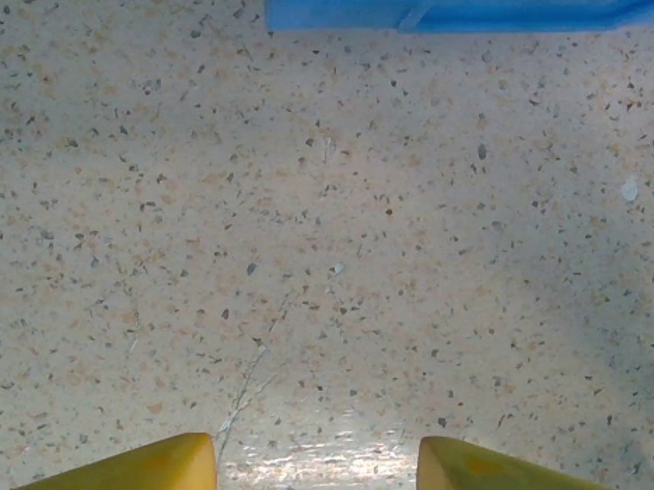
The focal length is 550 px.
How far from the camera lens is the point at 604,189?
215mm

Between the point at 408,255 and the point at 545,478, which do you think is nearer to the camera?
the point at 545,478

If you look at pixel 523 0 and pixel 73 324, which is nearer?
pixel 523 0

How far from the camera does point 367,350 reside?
205 mm

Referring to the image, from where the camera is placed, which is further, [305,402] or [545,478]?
[305,402]

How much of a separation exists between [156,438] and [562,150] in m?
0.19

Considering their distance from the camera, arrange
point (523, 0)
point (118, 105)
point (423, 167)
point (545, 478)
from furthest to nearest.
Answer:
point (423, 167) → point (118, 105) → point (523, 0) → point (545, 478)

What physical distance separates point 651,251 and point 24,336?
0.786 ft

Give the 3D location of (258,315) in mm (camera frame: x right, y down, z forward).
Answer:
(-25, 26, 197)

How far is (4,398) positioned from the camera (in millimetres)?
184

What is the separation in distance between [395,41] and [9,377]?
0.589ft

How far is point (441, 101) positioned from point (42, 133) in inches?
5.44

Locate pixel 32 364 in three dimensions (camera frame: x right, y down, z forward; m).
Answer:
(-0.103, 0.042, 0.185)

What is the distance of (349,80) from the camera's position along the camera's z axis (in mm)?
194

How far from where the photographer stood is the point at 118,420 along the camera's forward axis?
192mm

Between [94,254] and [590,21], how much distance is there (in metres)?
0.18

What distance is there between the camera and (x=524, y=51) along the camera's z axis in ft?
0.67

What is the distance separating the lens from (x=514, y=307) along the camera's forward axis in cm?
21.4

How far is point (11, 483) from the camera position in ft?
0.61

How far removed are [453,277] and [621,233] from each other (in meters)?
0.07

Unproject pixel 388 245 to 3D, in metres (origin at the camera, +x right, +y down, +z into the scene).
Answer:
(0.022, 0.000, 0.202)

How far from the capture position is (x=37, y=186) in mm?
179

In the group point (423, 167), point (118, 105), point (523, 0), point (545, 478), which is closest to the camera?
point (545, 478)
